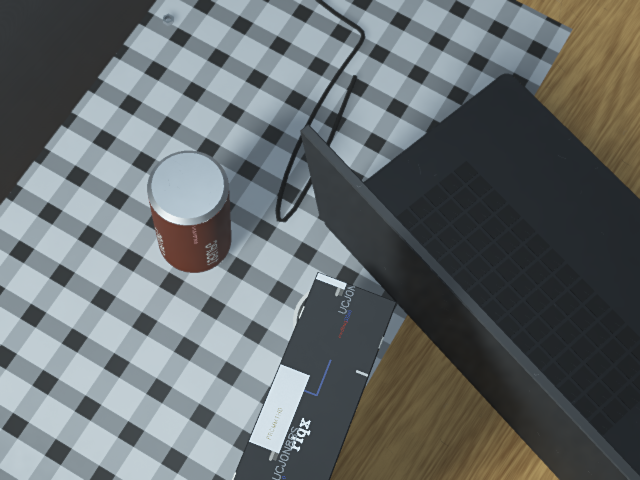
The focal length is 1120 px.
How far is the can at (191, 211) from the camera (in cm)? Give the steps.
Physical size ≈ 6.3 cm
Edges: (152, 213), (229, 210)
Size in pixels = sqrt((229 - 152)^2 + (213 - 210)^2) = 77 px
Depth = focal length * physical size / size in pixels = 1120 * 6.3 / 77 = 91.6 cm
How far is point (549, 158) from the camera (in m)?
1.053
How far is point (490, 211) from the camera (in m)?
1.030
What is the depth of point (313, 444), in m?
0.668
